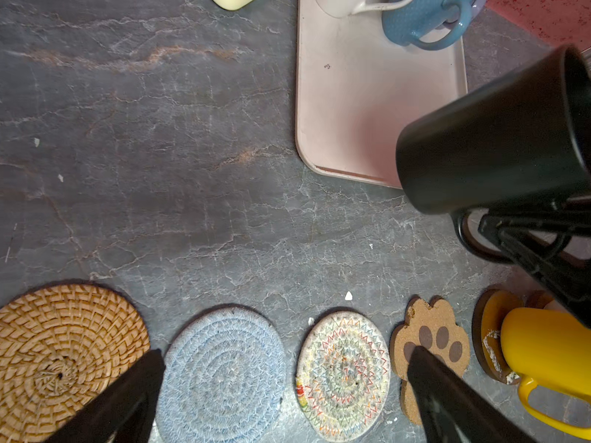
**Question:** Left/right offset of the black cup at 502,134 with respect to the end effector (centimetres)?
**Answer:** right: 13.6 centimetres

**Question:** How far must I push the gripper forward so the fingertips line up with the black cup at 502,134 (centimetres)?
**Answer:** about 9.8 centimetres

